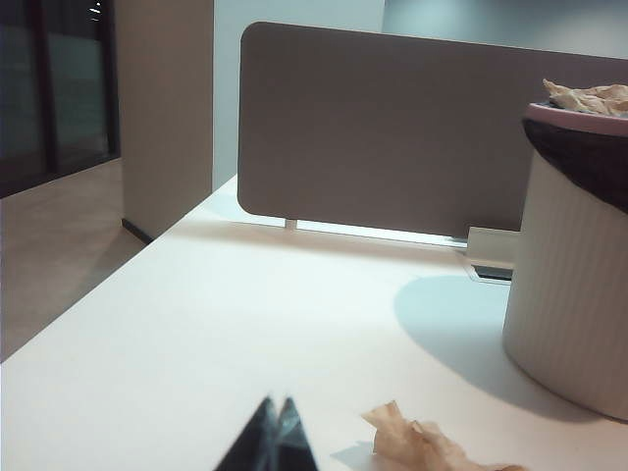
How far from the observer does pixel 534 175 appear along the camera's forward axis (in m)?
0.44

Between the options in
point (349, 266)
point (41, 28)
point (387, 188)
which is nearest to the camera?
point (349, 266)

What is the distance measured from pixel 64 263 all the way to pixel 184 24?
136.9cm

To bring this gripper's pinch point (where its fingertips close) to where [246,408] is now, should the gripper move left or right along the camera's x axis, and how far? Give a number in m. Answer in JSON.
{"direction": "left", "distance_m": 0.055}

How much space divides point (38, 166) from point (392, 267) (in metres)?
3.88

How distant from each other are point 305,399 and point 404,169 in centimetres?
48.7

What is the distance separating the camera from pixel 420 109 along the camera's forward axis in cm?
73.8

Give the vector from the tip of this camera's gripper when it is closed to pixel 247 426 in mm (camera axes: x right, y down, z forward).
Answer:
(-51, 114, 264)

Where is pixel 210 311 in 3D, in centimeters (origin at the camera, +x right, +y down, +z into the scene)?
(-13.2, 8.8, 52.5)

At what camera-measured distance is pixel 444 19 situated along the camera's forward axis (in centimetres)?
345.9

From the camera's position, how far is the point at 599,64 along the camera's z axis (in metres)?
0.70

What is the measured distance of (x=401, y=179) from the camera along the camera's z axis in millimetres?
779

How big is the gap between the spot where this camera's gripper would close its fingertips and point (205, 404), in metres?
0.31

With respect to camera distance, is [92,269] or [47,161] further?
[47,161]

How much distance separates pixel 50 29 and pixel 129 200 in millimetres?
1947

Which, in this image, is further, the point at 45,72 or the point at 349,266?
the point at 45,72

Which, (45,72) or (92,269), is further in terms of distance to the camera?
(45,72)

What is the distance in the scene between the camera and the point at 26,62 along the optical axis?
134.75 inches

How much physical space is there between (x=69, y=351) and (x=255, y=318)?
189 millimetres

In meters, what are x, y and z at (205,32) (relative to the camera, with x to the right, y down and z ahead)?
(-0.478, -0.835, 1.833)

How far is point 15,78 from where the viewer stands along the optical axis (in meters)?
3.33

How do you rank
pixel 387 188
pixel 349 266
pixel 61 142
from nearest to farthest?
pixel 349 266 < pixel 387 188 < pixel 61 142

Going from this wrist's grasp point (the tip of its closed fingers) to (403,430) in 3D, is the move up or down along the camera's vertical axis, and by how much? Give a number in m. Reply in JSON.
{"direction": "down", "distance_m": 0.099}

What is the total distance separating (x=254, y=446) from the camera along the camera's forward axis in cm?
8.0

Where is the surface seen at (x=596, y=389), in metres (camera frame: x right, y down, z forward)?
(0.249, 0.139, 0.407)

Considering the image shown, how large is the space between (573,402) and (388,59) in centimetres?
54.6

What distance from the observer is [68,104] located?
3.95m
